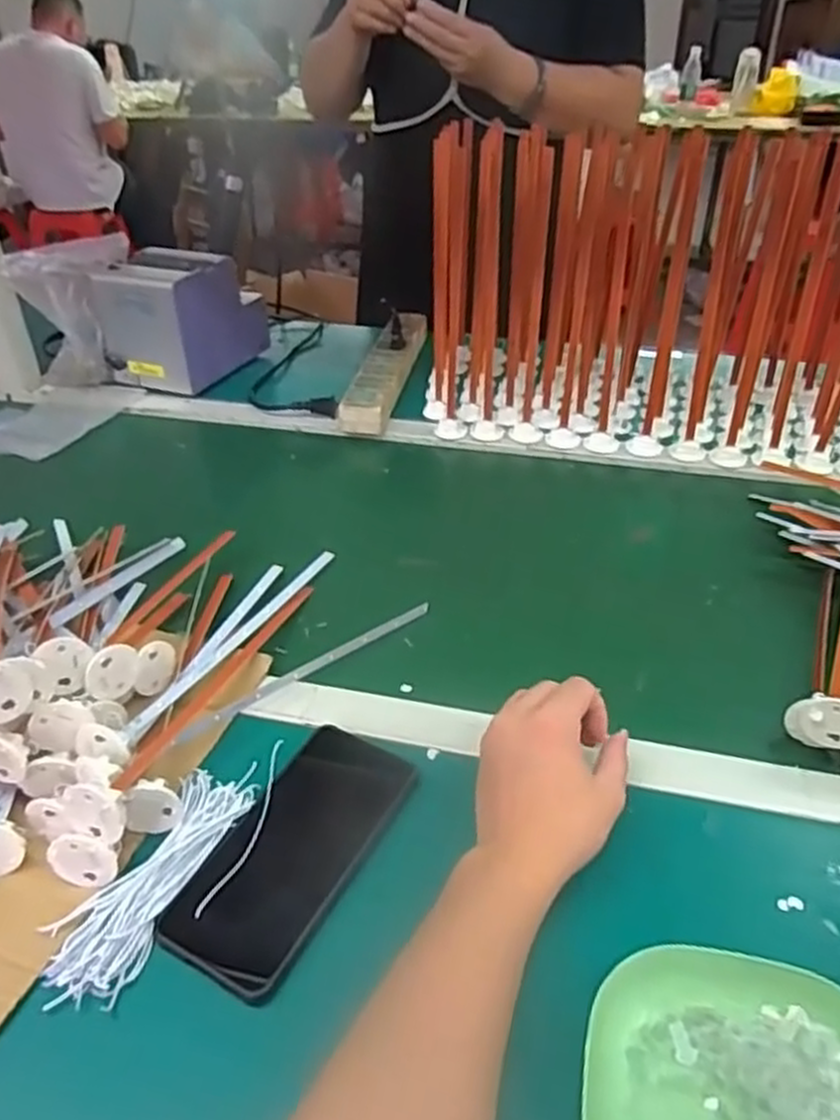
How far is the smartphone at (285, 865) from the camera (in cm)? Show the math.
Edges: (368, 741), (205, 974)
Real size parallel to the image plane ≈ 16.8 cm
Size in the image = √((368 - 205)² + (974 - 741)²) = 284 px
Focal length ≈ 790 px
Distance from the camera = focal length × real size / size in the image = 790 × 16.8 / 284 = 46.7 cm
